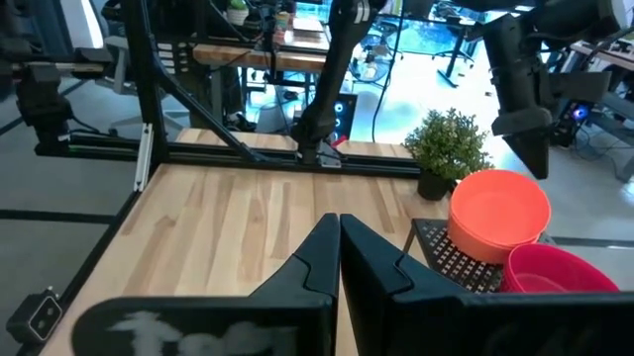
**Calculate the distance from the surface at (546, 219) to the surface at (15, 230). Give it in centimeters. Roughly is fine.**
218 cm

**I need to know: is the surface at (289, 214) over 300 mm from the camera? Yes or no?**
yes

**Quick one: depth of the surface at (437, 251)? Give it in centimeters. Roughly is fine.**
45 cm or so.

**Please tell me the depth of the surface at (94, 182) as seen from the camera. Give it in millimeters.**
Looks like 1969 mm.

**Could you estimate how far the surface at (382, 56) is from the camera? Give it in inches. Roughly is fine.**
Around 164 in.

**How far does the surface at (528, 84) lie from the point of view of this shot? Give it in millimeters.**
389 mm.

